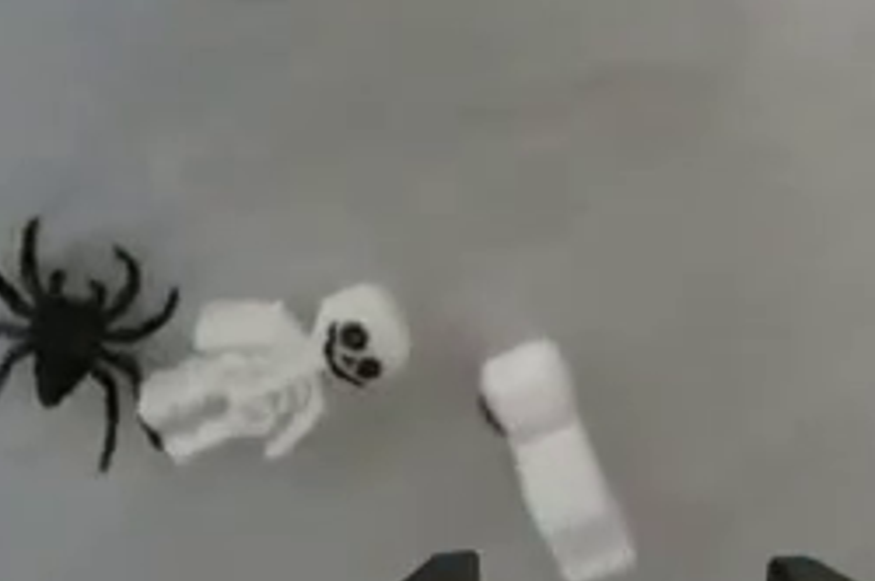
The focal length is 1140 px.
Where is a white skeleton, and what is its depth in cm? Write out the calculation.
Position in the image: (274, 372)
Edge pixels: (139, 393), (406, 359)
Size in pixels = √((406 - 139)² + (393 - 359)²) = 269 px
Real size ≈ 3.4 cm
Depth = focal length × real size / size in pixels = 1140 × 3.4 / 269 = 14.4 cm
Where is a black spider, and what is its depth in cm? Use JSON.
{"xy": [54, 344], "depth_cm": 14.4}
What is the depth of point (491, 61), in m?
0.14
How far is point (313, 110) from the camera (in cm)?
14.0
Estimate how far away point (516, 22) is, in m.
0.14
